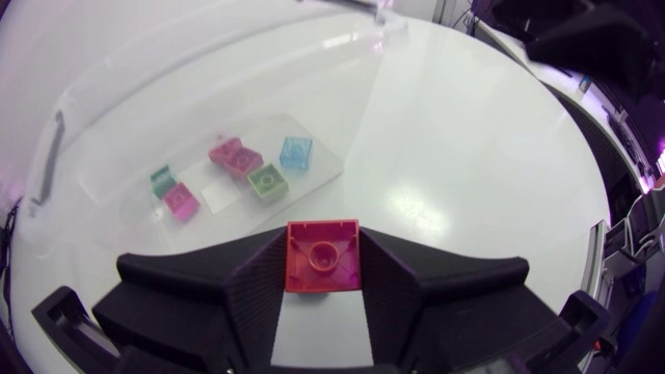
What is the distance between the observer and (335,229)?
0.102 m

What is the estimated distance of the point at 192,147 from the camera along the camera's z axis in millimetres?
95

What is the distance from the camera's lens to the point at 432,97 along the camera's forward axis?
373 mm

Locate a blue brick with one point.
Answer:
(296,153)

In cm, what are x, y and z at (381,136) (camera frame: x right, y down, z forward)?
(8.0, -4.5, 31.1)

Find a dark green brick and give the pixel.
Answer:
(161, 179)

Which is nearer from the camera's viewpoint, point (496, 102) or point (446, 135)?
point (446, 135)

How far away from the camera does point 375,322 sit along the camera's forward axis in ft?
0.229

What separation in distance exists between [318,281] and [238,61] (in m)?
0.248

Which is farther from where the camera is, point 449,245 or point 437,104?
point 437,104

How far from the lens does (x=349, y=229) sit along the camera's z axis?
10.3 cm

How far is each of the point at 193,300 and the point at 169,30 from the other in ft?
0.806

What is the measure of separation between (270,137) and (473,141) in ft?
1.040

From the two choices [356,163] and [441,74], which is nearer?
[356,163]

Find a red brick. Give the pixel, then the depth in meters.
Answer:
(323, 255), 0.099 meters

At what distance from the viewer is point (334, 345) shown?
0.165 m

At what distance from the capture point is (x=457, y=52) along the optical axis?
20.36 inches

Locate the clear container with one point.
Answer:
[221,194]

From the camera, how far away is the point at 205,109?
83 mm

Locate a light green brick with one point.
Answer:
(268, 181)

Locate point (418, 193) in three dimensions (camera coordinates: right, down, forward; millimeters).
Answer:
(111, 28, 259)

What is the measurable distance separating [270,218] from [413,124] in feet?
0.790
